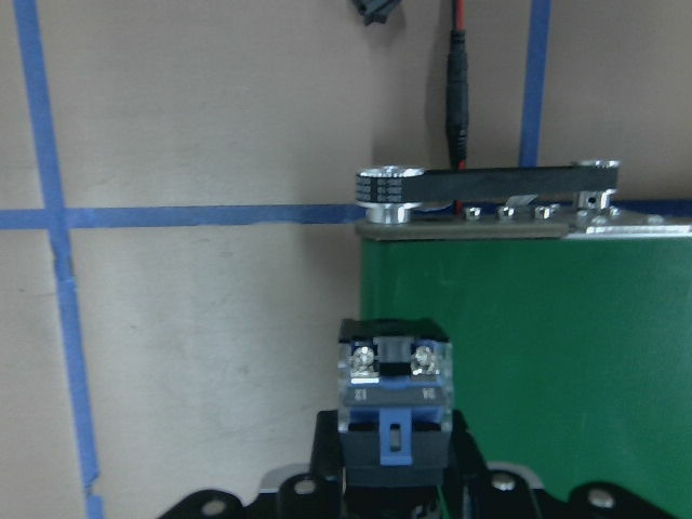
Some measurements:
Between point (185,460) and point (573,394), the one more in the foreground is point (573,394).
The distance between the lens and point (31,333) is 26.1 centimetres.
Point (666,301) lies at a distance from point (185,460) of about 25.7 centimetres.
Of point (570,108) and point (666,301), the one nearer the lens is point (666,301).
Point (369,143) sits 25.2 centimetres from the camera.
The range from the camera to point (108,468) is 28.3 centimetres.
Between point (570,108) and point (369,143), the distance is 10.5 centimetres.
